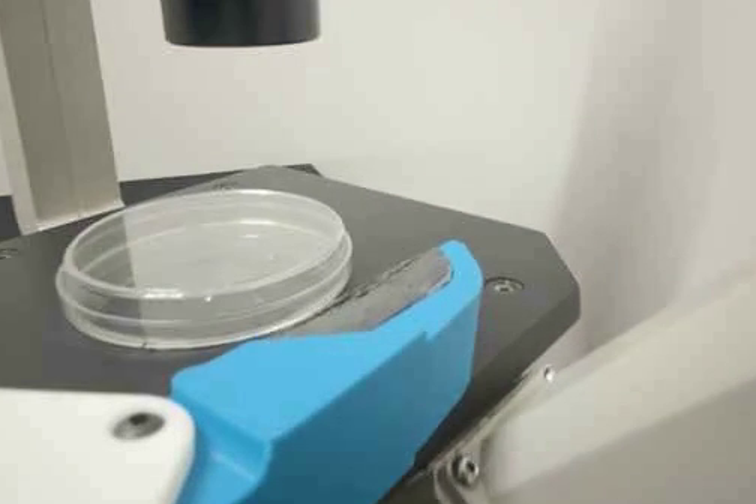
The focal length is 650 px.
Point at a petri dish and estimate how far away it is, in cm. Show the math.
Pixel: (222, 266)
Opposite edges: (58, 288), (351, 249)
Span in pixels = √((351 - 58)² + (288 - 249)²) = 296 px
Physical span ≈ 8.6 cm
Depth = focal length × physical span / span in pixels = 650 × 8.6 / 296 = 18.9 cm
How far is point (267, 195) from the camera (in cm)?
23.1
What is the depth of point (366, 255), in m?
0.21
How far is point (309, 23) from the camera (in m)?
0.19
